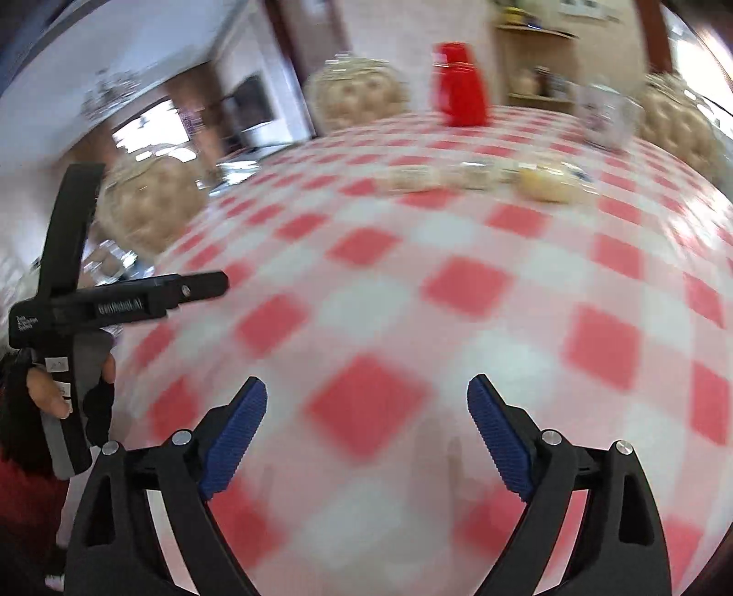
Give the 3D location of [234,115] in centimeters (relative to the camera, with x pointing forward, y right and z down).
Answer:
(332.0, -208.5, -297.2)

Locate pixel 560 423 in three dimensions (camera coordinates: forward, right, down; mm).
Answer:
(115, 103, 63)

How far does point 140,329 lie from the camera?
279mm

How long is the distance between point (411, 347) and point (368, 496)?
94mm

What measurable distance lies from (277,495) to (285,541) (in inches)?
1.10

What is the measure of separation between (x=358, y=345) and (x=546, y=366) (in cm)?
12.2

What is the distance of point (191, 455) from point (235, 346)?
6.44 inches

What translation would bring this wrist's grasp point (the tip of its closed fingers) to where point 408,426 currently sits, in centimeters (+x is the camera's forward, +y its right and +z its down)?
(1.1, 2.1, 2.8)

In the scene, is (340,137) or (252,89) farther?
(252,89)

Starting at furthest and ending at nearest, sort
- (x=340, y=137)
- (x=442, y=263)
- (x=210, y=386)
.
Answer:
(x=340, y=137) → (x=442, y=263) → (x=210, y=386)

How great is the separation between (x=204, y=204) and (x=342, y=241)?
1.116 m

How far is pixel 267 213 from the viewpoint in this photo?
1.340 feet

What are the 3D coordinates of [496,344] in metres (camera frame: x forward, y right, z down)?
(0.162, 0.080, 0.024)

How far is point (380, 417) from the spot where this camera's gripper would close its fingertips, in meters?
0.032

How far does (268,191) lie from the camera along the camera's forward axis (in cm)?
50.5

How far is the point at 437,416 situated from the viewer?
0.459ft

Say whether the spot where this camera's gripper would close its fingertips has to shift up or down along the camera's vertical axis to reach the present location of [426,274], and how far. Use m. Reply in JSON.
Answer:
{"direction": "up", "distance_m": 0.061}

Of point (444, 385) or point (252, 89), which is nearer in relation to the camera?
point (444, 385)

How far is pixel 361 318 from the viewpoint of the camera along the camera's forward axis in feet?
0.673

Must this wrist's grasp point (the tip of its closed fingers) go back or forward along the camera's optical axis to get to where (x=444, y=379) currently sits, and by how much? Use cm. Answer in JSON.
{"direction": "forward", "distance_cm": 2.6}

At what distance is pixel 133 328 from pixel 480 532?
429 mm

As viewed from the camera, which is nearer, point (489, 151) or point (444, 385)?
point (444, 385)

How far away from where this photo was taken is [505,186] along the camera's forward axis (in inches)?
11.99

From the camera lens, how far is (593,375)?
0.410 feet

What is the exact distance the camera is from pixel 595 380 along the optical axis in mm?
123

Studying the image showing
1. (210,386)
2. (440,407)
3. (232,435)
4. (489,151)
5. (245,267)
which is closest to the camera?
(232,435)

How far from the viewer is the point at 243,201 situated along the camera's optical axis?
0.508 m
